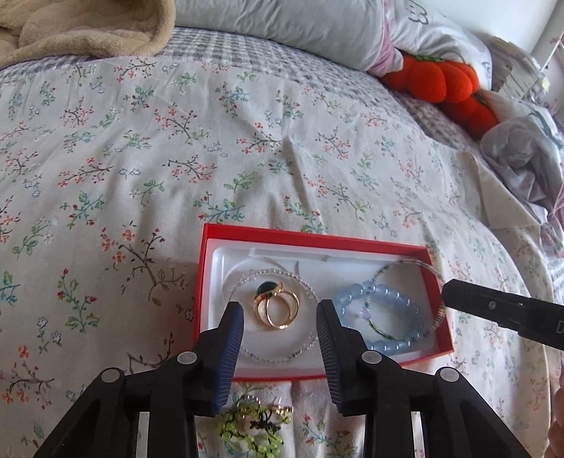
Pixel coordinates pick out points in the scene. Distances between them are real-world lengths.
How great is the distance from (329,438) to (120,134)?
1.252ft

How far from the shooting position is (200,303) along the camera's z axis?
0.440ft

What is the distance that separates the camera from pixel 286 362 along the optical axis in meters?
0.143

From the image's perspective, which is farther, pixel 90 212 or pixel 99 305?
pixel 90 212

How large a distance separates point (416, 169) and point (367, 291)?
330mm

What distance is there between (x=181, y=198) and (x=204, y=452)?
8.22 inches

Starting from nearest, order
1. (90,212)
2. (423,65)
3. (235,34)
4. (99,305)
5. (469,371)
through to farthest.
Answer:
(99,305)
(90,212)
(469,371)
(235,34)
(423,65)

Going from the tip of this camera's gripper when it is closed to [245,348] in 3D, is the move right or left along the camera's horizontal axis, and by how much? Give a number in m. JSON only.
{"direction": "left", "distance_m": 0.022}

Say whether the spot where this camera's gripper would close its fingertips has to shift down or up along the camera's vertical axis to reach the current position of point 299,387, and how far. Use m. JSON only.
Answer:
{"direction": "down", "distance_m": 0.076}

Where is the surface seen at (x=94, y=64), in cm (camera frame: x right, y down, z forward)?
(-28.0, -25.8, 24.3)

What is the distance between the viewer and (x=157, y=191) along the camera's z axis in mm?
216

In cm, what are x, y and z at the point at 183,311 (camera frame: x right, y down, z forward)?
(-7.2, 5.4, 17.2)

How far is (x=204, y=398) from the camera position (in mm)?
62

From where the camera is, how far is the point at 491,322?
0.844ft

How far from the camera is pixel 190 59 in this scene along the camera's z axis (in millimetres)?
302

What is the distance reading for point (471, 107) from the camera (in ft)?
1.918

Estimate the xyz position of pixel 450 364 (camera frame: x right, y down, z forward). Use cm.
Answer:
(17.7, 13.5, 20.8)

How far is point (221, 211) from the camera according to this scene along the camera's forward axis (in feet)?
0.746

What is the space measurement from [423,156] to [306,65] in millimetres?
310

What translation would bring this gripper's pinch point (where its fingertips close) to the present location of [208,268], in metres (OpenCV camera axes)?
(-0.046, -0.016, 0.024)

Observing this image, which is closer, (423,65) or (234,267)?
(234,267)

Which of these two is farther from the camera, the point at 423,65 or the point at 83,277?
the point at 423,65

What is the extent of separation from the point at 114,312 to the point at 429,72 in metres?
0.868

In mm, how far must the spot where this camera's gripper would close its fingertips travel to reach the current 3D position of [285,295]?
40

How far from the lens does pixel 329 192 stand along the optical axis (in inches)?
11.19

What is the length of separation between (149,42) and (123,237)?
0.323 m

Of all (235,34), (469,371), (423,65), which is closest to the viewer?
(469,371)
